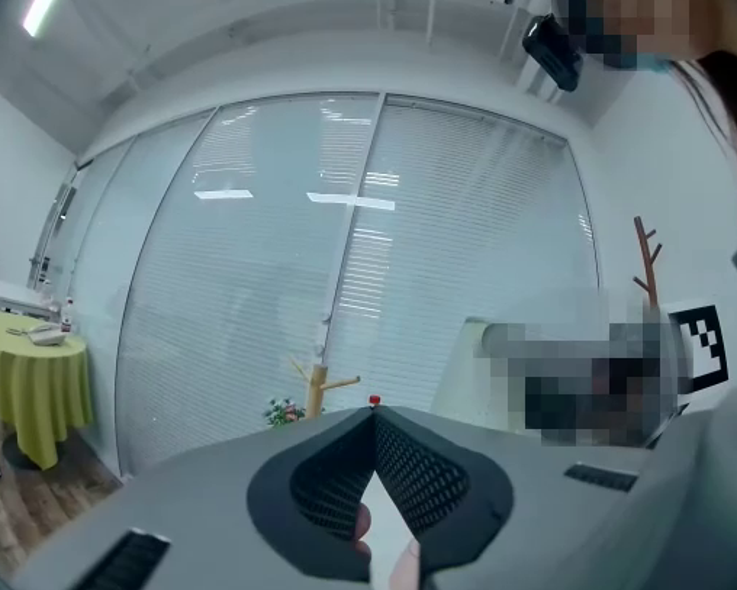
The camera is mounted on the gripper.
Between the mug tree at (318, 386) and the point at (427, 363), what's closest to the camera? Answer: The mug tree at (318, 386).
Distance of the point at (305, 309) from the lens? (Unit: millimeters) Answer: 715 mm.
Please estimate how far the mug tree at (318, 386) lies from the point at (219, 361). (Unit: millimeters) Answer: 638 mm.
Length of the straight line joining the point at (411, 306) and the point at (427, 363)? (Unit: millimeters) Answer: 189 mm.
